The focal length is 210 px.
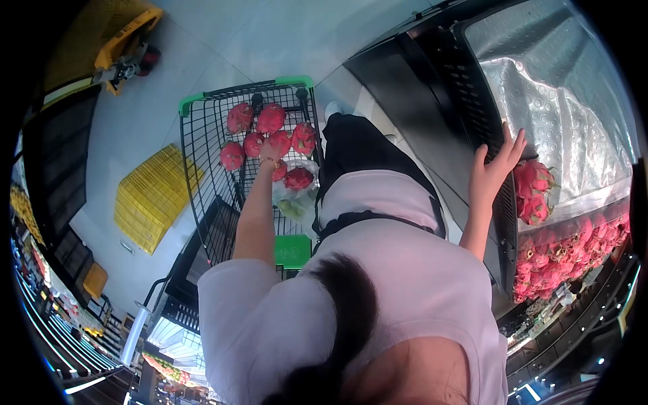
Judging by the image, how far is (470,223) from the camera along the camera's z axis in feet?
0.971

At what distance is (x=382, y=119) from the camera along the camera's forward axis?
112.8 cm

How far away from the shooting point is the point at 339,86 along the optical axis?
3.234 ft

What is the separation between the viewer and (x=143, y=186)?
28.91 inches

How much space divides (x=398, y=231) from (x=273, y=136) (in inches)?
22.28

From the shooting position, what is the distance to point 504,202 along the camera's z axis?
431 mm

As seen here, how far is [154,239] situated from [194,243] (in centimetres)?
24.3

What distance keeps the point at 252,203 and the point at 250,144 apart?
0.360 m

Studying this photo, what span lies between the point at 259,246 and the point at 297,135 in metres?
0.456

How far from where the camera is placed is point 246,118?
1.988 feet

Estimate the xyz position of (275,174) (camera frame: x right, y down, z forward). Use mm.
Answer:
(-202, -137, 780)

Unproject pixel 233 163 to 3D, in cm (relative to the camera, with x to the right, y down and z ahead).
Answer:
(-32.7, -16.0, 65.8)

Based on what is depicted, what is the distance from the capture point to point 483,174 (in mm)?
254

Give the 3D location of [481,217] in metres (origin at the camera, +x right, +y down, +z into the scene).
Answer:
(0.262, 0.014, 0.282)

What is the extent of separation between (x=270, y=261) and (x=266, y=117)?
1.595 feet

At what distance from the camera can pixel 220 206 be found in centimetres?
107.5

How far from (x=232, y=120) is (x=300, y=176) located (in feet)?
1.096

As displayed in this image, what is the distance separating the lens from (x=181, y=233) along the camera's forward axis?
1559 millimetres
